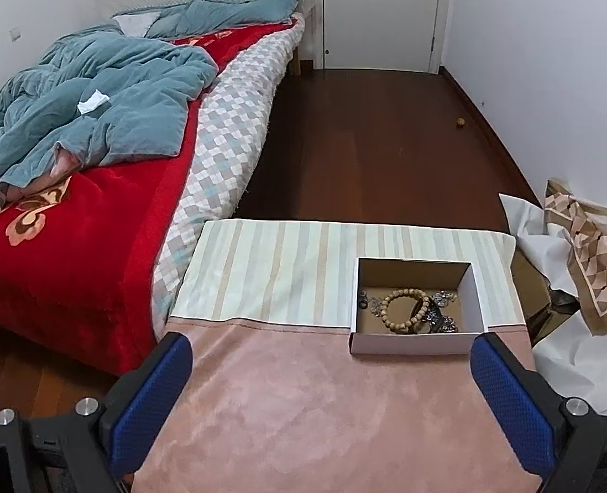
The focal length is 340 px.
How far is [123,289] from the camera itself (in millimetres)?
494

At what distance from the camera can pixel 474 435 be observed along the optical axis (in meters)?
0.358

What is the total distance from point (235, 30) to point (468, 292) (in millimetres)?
1641

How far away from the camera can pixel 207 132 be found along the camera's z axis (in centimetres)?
79.0

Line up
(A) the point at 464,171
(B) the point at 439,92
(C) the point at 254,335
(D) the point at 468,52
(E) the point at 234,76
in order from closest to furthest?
(C) the point at 254,335 < (E) the point at 234,76 < (A) the point at 464,171 < (D) the point at 468,52 < (B) the point at 439,92

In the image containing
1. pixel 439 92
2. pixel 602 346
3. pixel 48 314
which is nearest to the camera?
pixel 48 314

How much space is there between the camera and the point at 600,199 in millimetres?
752

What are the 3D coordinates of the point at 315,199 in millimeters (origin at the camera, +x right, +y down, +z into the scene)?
(48, -184, 1312)

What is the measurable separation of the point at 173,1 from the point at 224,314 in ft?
7.309

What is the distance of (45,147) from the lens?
0.676 m

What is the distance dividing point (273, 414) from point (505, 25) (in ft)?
5.841

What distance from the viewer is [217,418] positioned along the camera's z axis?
0.401 meters

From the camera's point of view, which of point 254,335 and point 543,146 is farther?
point 543,146

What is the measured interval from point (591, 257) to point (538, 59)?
838 millimetres

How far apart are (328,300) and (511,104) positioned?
141.4cm

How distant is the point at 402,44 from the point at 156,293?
2.328 m

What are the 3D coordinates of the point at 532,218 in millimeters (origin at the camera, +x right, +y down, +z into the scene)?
(725, -84, 897)

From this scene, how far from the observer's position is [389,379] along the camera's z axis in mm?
426

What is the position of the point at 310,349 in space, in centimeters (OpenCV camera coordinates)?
(0.9, 14.6, 46.4)

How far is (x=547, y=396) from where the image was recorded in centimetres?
6.7

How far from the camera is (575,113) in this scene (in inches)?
32.06

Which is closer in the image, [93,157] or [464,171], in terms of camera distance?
[93,157]
